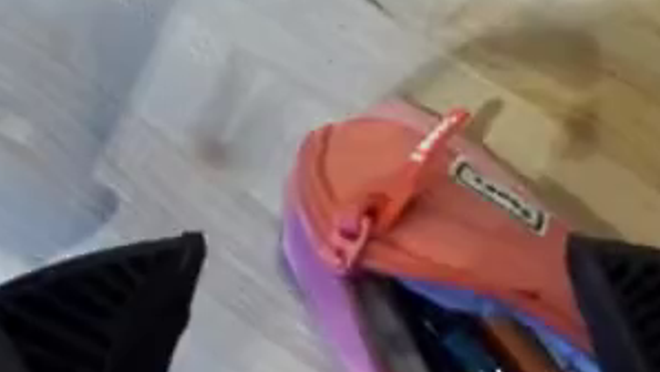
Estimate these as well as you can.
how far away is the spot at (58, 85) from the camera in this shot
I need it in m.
~0.337 meters

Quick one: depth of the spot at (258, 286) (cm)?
~33.0 centimeters

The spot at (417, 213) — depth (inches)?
~9.0 inches

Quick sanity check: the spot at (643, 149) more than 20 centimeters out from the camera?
yes

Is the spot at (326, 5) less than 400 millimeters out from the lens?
yes

